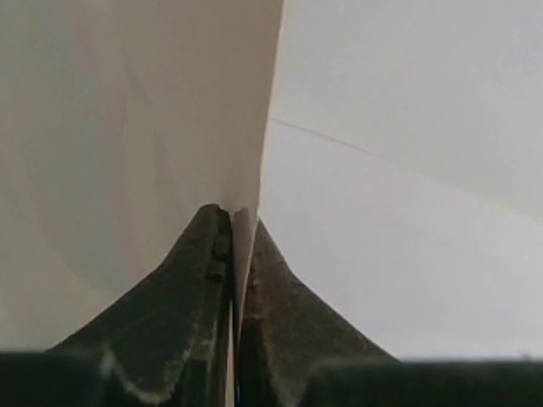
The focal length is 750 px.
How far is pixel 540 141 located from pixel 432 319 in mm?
260

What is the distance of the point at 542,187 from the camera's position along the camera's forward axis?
2.951ft

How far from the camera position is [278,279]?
0.105 metres

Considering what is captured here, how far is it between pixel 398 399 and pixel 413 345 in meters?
0.925

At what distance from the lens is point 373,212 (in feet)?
3.226

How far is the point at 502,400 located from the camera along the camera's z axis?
0.034 metres

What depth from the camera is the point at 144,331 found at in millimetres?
87

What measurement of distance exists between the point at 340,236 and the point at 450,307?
15.9 centimetres

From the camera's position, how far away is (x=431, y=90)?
808 millimetres

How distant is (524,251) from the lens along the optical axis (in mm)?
960

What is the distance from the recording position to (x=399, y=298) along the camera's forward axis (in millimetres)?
947

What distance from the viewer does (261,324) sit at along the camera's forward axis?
0.300 feet

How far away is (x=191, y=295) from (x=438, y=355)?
34.19 inches

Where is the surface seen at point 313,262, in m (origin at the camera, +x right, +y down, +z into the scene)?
(0.052, 0.073, 0.966)

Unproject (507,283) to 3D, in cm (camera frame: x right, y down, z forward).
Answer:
(29.1, 9.7, 94.9)

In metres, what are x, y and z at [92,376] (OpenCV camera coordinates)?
(-0.009, 0.008, 0.036)
